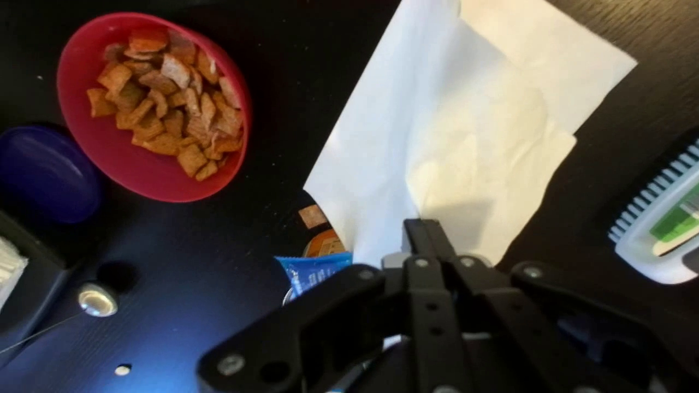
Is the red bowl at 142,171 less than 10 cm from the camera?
No

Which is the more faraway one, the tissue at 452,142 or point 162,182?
Point 162,182

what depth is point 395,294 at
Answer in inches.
4.7 in

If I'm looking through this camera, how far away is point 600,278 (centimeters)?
32.6 cm

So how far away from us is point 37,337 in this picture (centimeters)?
46.0 cm

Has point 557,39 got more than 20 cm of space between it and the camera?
Yes

